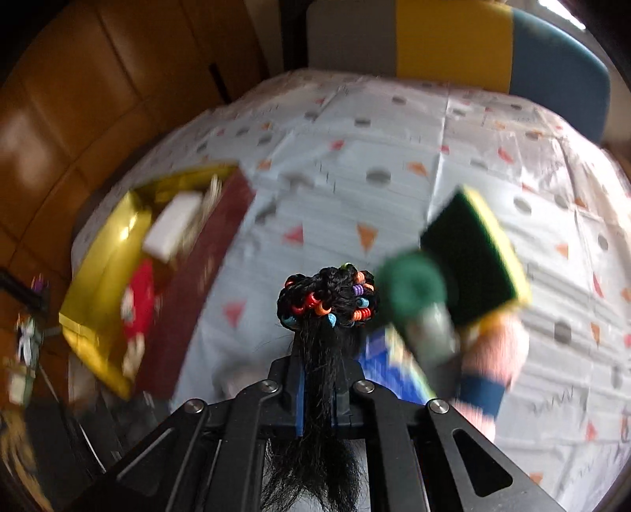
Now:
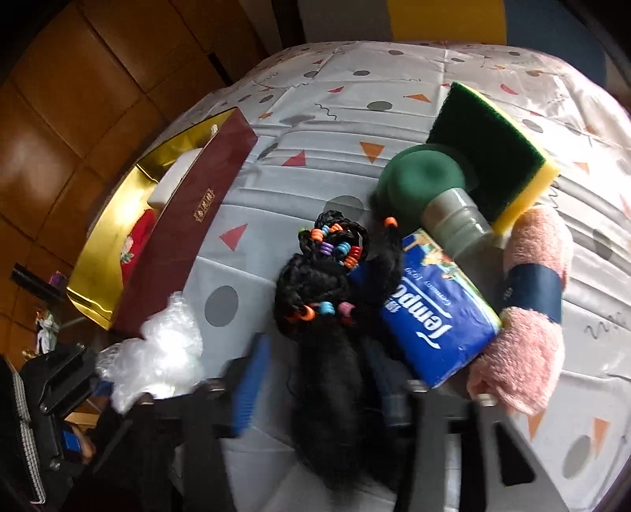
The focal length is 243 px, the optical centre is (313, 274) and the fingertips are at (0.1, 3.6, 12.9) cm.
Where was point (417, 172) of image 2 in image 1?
[407, 286]
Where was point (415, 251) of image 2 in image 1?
[383, 355]
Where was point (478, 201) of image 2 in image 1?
[452, 310]
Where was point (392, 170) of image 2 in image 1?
[385, 277]
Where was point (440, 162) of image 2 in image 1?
[427, 280]
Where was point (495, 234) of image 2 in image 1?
[461, 340]
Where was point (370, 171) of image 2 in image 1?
[364, 260]
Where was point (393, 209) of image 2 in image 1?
[380, 312]
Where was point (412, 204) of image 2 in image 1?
[398, 317]
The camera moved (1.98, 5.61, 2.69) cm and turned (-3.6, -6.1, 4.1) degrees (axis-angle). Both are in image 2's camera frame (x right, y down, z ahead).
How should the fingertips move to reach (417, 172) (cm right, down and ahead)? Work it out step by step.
Same point in image 1: (407, 286)
Lens distortion: too large to triangulate
Depth ≈ 13.2 cm
Right of the camera ≈ 6.5 cm
Down from the camera ≈ -6.4 cm
Offset = (right, down, depth) - fingertips = (6.5, -6.4, 13.2) - (0.1, 3.6, 12.9) = (6.4, -10.0, 0.3) cm
Between the fingers? no
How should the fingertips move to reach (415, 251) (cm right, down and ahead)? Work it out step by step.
Same point in image 1: (383, 355)
Lens distortion: too large to triangulate
Depth ≈ 11.7 cm
Right of the camera ≈ 5.2 cm
Down from the camera ≈ -1.2 cm
Offset = (right, down, depth) - fingertips = (5.2, -1.2, 11.7) - (0.1, 3.6, 12.9) = (5.1, -4.8, -1.2) cm
Between the fingers? no
